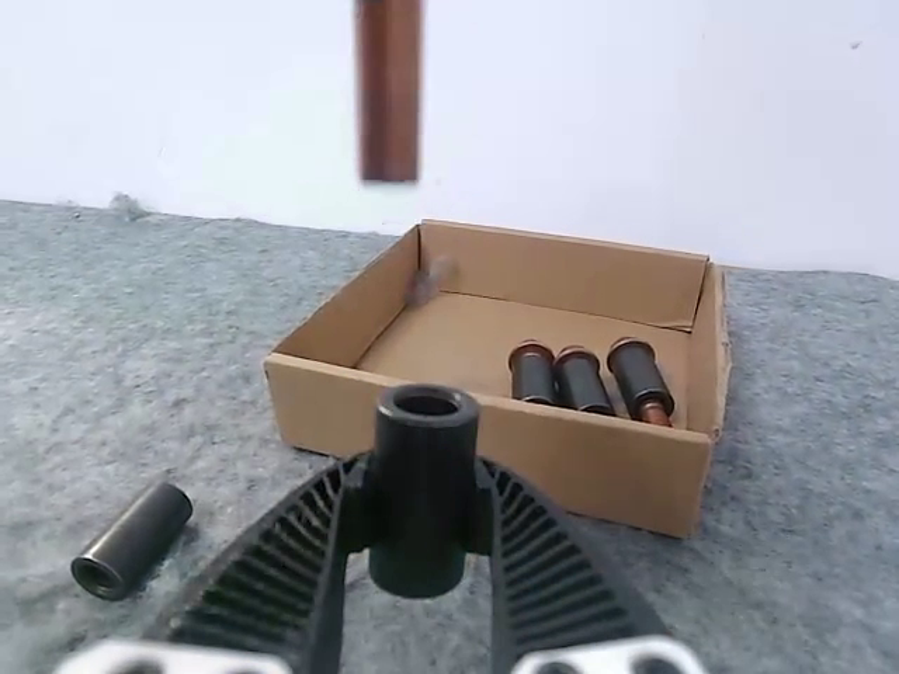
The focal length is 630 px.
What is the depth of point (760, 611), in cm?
18.3
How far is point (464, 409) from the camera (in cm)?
11.4
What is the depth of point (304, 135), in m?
0.438
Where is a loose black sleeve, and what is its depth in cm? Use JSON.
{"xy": [135, 538], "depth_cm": 20.0}
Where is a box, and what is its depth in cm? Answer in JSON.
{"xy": [562, 459], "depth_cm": 21.3}
